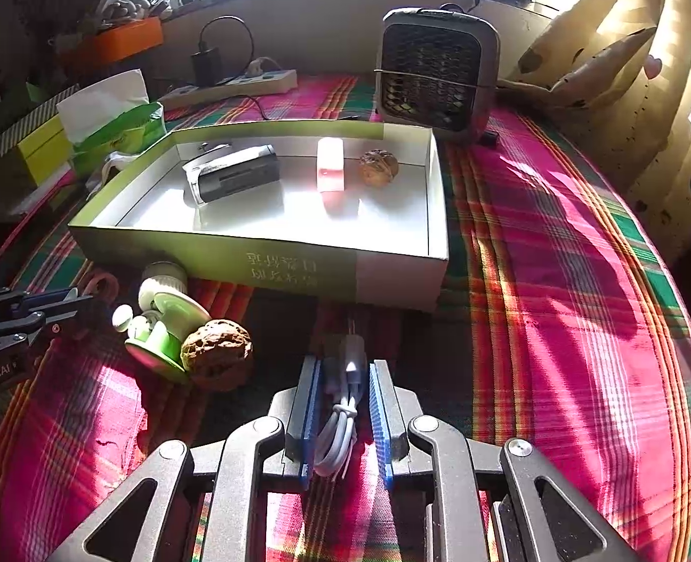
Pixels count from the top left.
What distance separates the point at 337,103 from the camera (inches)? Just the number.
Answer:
14.2
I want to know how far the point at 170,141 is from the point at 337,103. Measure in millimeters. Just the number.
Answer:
220
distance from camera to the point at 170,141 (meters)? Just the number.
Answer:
0.244
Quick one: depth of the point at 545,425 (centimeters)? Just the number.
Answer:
10.6
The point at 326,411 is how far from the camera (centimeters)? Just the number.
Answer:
10.5
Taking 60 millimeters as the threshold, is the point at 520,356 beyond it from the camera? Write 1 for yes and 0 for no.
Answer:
1
